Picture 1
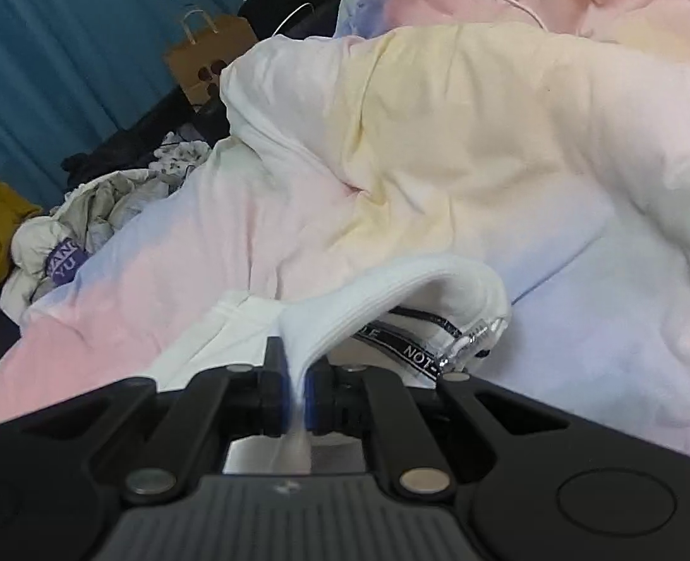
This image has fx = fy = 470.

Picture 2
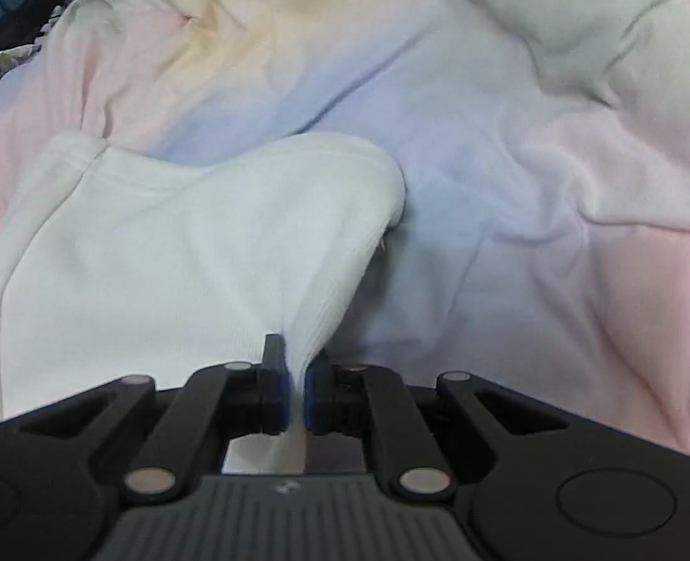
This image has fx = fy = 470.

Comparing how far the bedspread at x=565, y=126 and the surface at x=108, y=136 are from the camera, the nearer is the bedspread at x=565, y=126.
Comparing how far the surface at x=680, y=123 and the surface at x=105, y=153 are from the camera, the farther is the surface at x=105, y=153.
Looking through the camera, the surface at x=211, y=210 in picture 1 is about 454 mm away.
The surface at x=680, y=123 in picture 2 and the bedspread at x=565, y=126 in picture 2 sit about 50 mm from each other.
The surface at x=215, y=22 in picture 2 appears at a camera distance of 293 mm.
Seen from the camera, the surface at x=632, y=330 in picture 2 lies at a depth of 128 mm.
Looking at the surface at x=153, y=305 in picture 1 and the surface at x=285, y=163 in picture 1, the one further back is the surface at x=285, y=163 in picture 1.
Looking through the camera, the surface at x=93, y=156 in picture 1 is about 1161 mm away.
